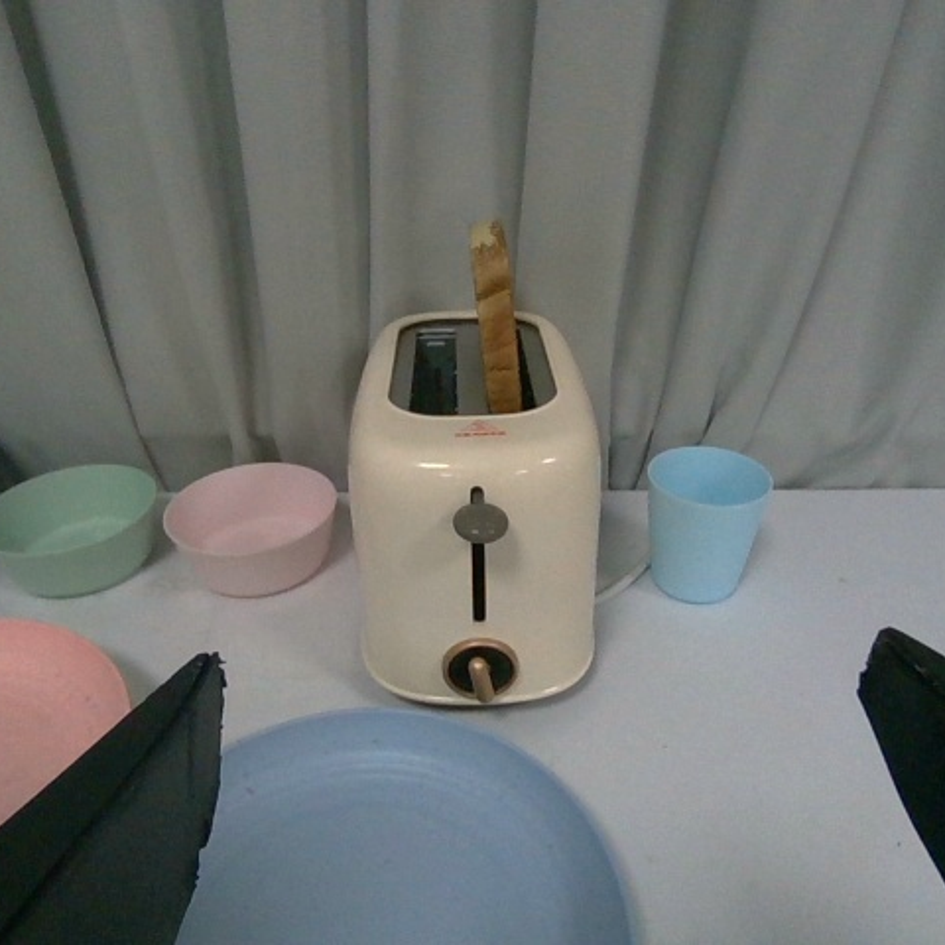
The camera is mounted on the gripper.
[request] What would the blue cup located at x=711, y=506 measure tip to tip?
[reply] 10.0 centimetres
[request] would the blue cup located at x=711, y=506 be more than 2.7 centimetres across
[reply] yes
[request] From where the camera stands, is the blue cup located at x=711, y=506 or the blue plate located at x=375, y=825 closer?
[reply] the blue plate
